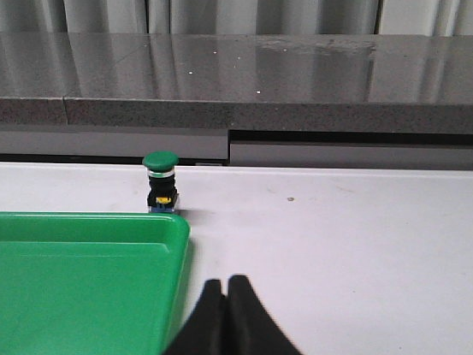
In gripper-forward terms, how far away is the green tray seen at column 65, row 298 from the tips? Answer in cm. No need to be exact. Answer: 22 cm.
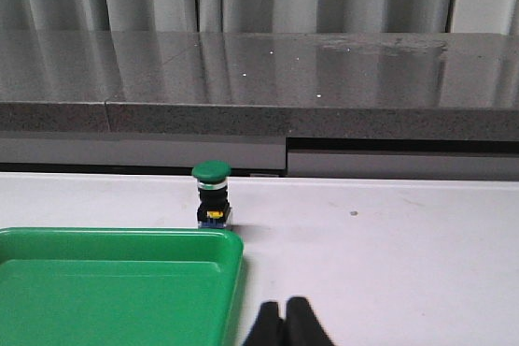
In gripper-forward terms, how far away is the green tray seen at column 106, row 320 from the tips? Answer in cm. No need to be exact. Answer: 22 cm.
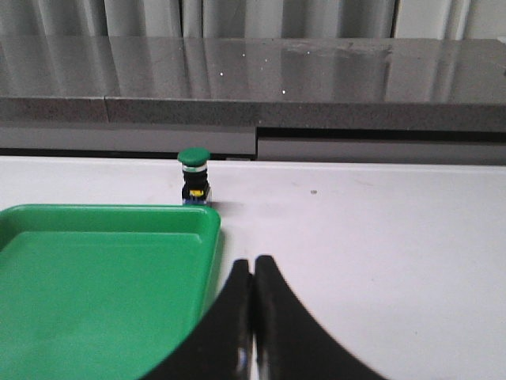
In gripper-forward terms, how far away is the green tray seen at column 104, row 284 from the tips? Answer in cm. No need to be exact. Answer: 22 cm.
